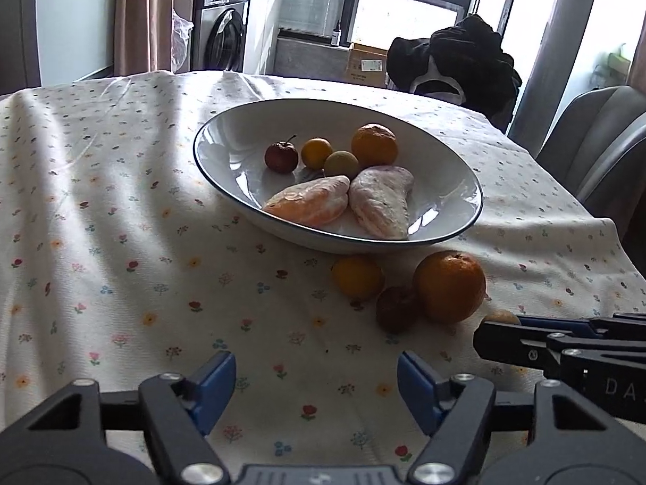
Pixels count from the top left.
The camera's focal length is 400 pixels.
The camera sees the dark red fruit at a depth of 20 cm.
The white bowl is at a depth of 29 cm.
